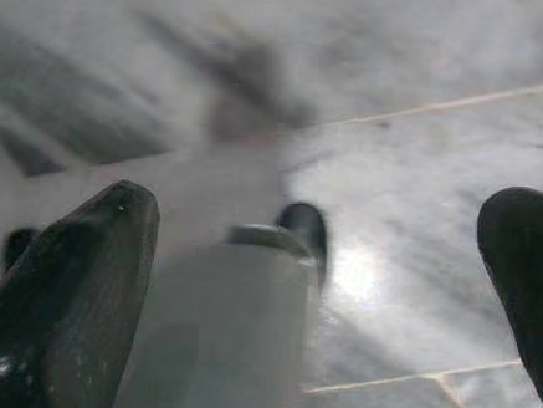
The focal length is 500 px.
### Report the depth value at the surface at (90, 49). Answer in inches. Leave out the unit.
25

### What's the distance to the surface at (168, 110) from the camera position in inches? Leave out the unit.
25

### How far do you reckon the surface at (55, 66) is from the surface at (90, 49) in inches? Leave out the unit.
2

### What's the length of the vector from the surface at (168, 110) to the surface at (460, 231) in inches? Leave out the unit.
15

### What is the direct line distance between the surface at (451, 184) and the surface at (349, 20) in inches? Leave out the unit.
9

### Could you estimate how far the surface at (460, 231) is from the camera in inches? Leave out the unit.
24

